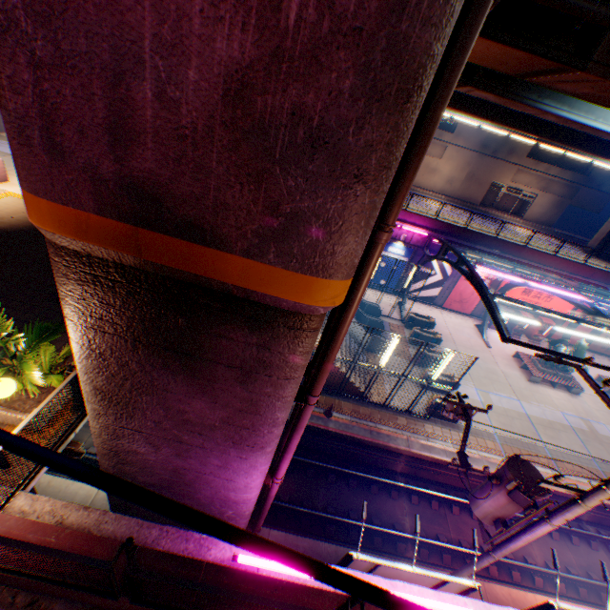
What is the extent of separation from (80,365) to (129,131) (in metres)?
3.24

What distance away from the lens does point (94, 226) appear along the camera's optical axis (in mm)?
2816

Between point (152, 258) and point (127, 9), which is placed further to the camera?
point (152, 258)

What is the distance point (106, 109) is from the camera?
7.45 ft

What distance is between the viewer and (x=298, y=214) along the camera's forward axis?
2543mm

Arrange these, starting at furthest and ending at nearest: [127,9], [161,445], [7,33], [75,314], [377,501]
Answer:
[377,501]
[161,445]
[75,314]
[7,33]
[127,9]

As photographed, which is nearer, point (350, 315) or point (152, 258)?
point (152, 258)

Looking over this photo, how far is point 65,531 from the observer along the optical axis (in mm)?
4059

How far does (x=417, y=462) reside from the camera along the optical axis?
15.1 metres

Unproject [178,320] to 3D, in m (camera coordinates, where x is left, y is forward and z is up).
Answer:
(1.41, 3.41, -0.18)

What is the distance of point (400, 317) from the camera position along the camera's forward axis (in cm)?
2375

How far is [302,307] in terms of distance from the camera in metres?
3.10

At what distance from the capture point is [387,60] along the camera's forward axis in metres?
1.96

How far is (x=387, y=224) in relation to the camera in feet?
9.82

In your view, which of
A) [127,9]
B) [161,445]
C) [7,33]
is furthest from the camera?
[161,445]

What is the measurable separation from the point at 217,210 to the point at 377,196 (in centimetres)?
135

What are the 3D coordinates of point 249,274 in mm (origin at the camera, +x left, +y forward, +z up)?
(532, 2908, 295)

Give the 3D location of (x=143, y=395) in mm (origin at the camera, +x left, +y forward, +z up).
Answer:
(2237, 4223, -1247)

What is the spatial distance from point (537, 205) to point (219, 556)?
51536 millimetres

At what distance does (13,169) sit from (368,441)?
2102 cm

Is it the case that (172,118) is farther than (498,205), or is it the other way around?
(498,205)

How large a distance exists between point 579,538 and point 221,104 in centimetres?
2251

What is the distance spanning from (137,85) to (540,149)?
50463 mm
